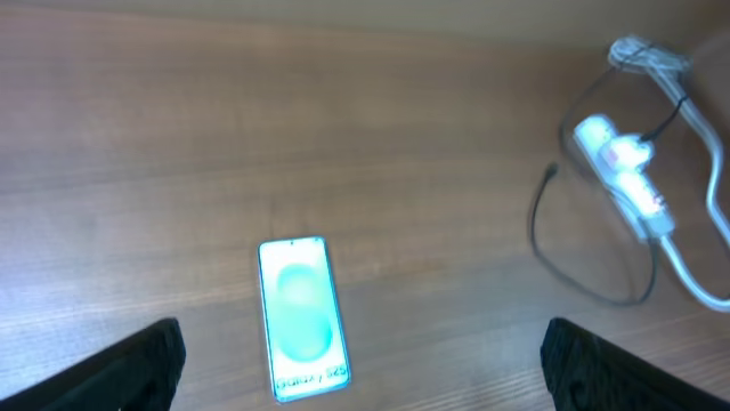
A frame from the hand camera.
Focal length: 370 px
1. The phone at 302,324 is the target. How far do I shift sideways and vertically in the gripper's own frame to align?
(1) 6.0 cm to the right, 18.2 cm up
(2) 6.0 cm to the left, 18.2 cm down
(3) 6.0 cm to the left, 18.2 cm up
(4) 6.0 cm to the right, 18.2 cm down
(2)
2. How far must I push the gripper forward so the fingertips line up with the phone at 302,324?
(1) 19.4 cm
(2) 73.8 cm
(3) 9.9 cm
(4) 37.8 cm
(1)
